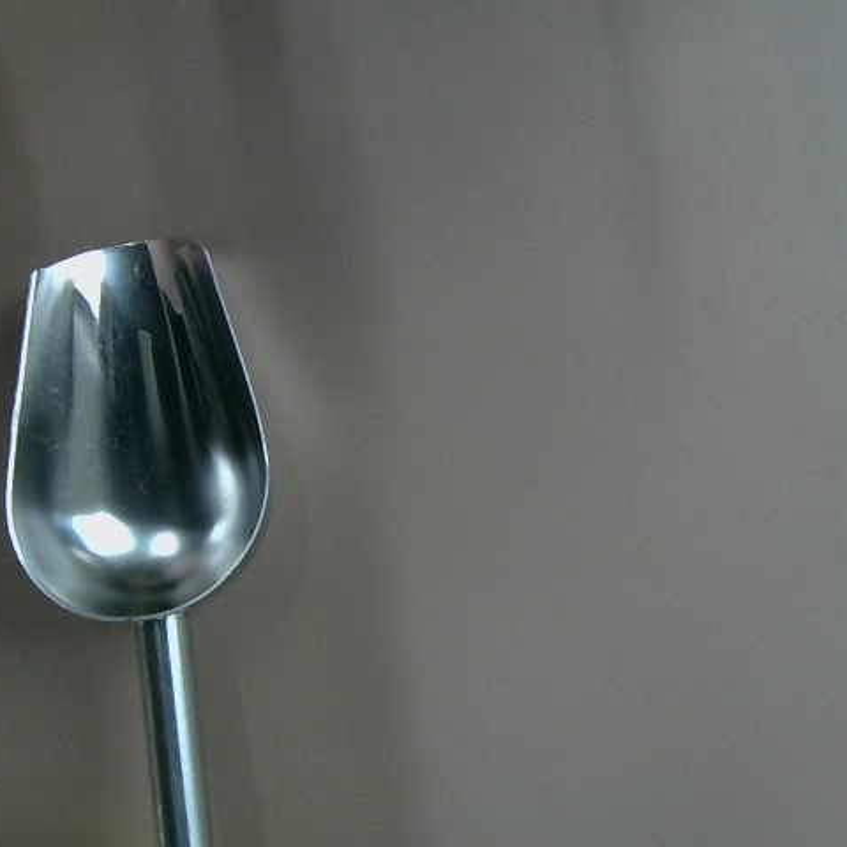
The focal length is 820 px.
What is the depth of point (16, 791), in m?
0.343
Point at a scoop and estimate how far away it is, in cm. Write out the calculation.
Pixel: (136, 480)
Endpoints: (10, 531), (250, 548)
Size in pixels = √((250 − 10)² + (548 − 531)²) = 241 px
Physical size ≈ 8.6 cm
Depth = focal length × physical size / size in pixels = 820 × 8.6 / 241 = 29.3 cm
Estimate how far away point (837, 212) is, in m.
0.333
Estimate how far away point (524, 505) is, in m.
0.339
